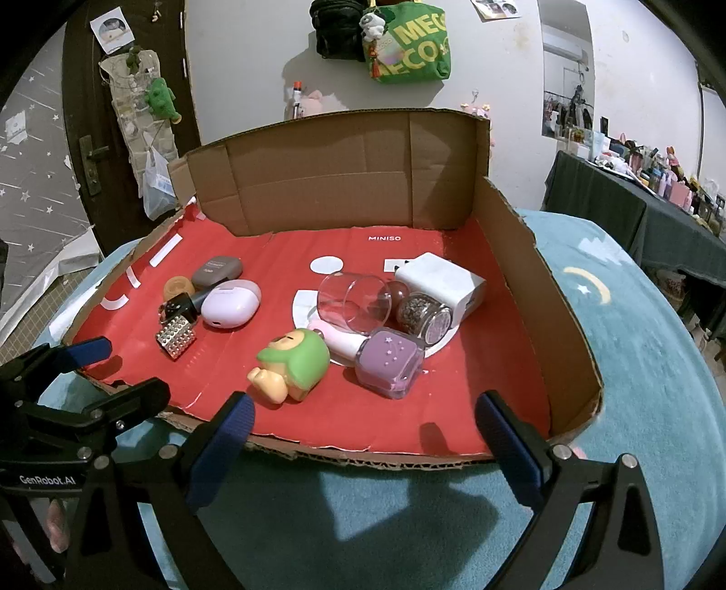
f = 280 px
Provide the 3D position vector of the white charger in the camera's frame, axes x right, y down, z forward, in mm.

(56, -22, 192)

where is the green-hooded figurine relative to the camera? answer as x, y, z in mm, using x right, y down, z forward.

(-38, 25, 141)

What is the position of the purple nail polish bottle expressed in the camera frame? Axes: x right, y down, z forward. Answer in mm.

(15, 27, 155)

